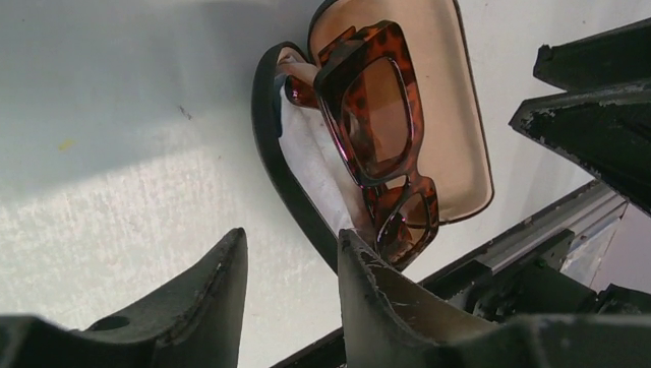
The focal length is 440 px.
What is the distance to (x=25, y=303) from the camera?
151mm

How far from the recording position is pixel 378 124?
176 mm

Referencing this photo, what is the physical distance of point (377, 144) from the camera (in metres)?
0.180

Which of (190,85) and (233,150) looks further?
(233,150)

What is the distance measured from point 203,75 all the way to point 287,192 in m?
0.054

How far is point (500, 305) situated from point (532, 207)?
0.105 metres

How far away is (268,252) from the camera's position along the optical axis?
223 millimetres

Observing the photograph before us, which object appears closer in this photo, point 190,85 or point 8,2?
point 8,2

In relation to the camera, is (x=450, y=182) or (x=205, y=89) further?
(x=450, y=182)

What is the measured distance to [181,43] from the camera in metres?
0.151

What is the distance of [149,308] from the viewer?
80 millimetres

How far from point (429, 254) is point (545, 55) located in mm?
178

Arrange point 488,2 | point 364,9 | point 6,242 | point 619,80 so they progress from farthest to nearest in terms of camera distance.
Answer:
1. point 488,2
2. point 619,80
3. point 364,9
4. point 6,242

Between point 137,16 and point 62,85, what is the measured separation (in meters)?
0.033

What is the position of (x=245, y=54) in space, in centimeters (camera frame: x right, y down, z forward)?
(-3.1, -5.1, 16.9)

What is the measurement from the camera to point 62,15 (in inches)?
4.89

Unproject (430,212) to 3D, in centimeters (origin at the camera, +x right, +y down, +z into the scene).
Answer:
(5.5, 1.5, 23.6)

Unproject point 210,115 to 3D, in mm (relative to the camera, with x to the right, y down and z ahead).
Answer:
(-46, -27, 170)

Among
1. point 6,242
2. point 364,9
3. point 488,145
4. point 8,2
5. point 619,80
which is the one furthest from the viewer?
point 488,145

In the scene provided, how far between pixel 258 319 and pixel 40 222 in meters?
0.131

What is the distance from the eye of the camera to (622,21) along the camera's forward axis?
0.395m

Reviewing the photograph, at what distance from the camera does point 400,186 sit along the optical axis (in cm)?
20.5

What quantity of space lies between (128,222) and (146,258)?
0.021 meters
